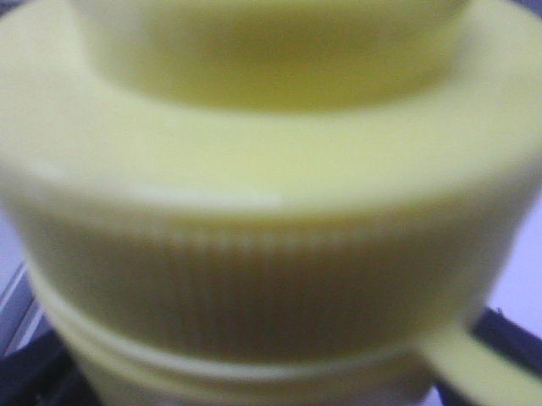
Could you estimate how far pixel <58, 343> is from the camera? 8 cm
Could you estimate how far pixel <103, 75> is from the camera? 16 cm
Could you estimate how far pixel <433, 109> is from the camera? 15 cm
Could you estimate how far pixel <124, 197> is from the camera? 13 cm
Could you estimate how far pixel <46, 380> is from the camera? 7 cm
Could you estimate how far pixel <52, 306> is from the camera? 14 cm
